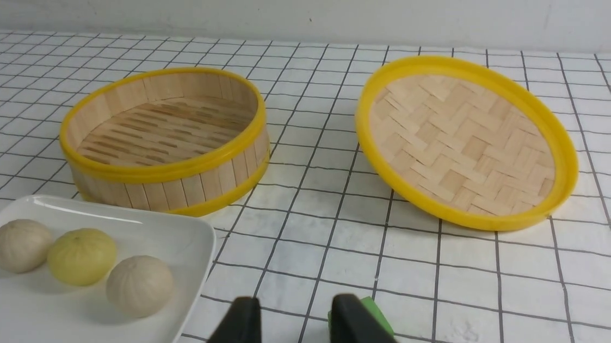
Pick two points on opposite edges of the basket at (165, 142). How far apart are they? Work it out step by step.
Real span ≈ 21.3 cm
Edges: (60, 147), (268, 139)
Span in pixels = sqrt((268 - 60)^2 + (147 - 139)^2) = 208 px
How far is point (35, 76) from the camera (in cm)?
82.3
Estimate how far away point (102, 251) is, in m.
0.428
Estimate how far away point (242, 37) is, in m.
0.864
